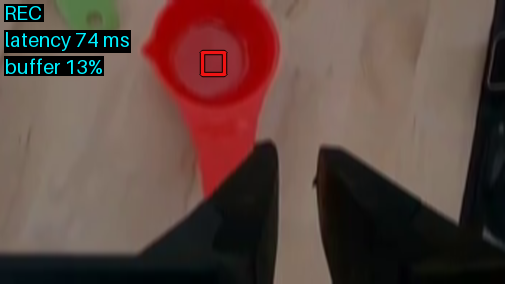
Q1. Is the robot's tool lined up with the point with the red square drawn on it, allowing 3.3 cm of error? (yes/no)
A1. No.

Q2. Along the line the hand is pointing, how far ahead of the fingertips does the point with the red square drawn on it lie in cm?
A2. 21

